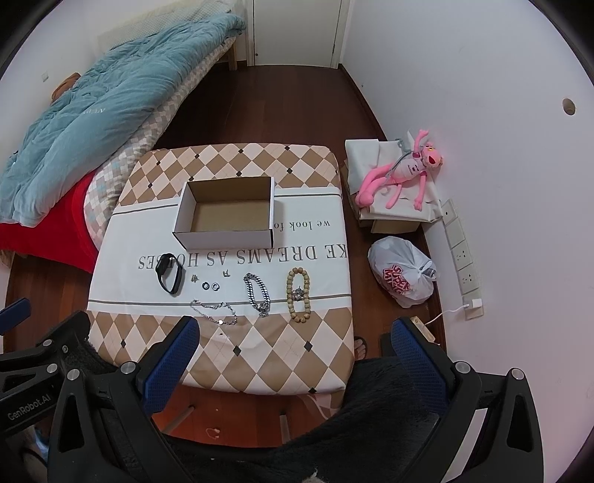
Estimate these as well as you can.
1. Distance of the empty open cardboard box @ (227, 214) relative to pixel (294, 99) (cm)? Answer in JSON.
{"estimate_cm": 146.5}
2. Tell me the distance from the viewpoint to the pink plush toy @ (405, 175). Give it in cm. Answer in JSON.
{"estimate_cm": 81.7}
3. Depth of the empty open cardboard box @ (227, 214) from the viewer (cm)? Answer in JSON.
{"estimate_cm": 46.1}
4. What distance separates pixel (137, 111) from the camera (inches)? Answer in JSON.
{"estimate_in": 19.7}
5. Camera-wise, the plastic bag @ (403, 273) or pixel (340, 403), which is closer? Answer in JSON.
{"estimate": "pixel (340, 403)"}
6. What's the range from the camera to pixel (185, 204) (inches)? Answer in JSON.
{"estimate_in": 16.2}
